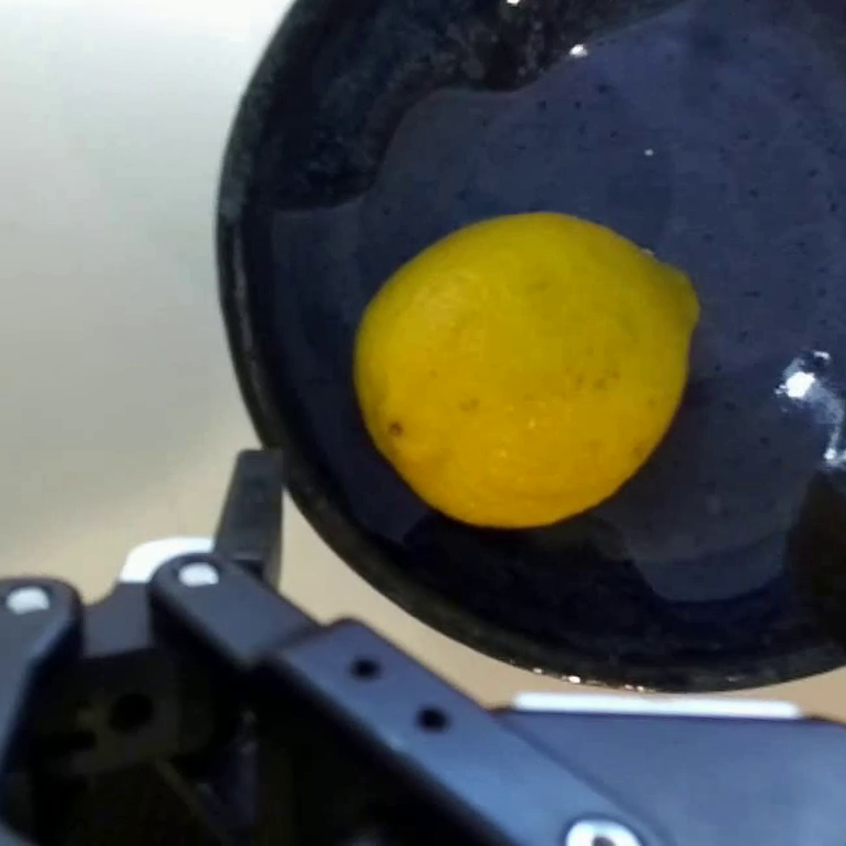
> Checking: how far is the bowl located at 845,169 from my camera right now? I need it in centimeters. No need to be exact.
23 centimeters from the camera.
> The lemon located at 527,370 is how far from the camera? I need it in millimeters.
About 184 millimeters from the camera.
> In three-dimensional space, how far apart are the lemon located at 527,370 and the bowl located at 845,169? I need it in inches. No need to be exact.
Best guess: 4 inches.
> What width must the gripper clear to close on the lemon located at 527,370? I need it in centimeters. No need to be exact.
6 centimeters, roughly.
